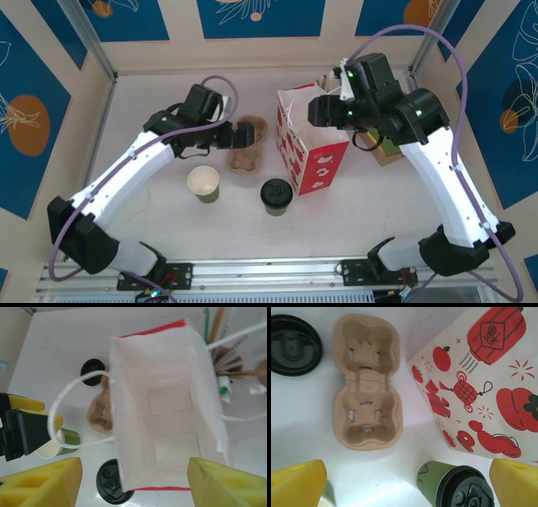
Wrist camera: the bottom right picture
right shift needed to reach the loose lid located at 294,344? True or false?
Answer: False.
How much does the wrist need to advance for the fingertips to be even with the loose lid located at 294,344? Report lengths in cm.
Answer: 20.4
According to the camera on the gripper, do we move up or down to point at the loose lid located at 294,344?
Answer: up
